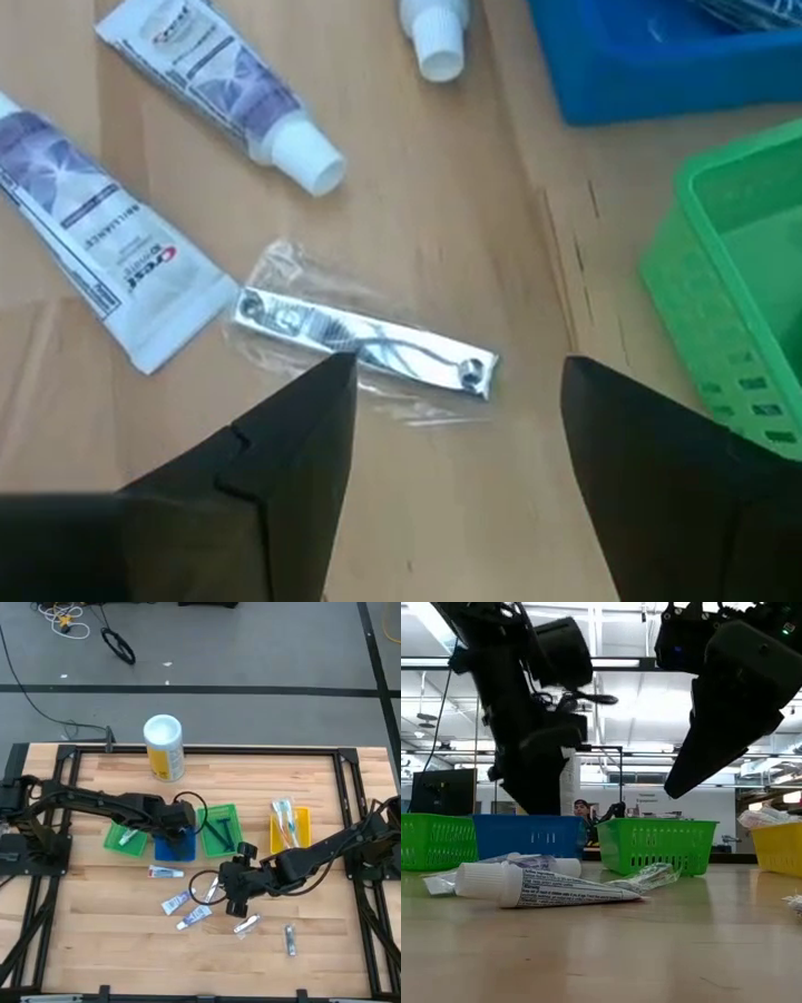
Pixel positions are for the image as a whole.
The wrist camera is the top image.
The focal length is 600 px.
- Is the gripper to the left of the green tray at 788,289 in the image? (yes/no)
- yes
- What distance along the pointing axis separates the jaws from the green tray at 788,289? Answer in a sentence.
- The remaining forward travel before the fingers are even with the green tray at 788,289 is 8.8cm.
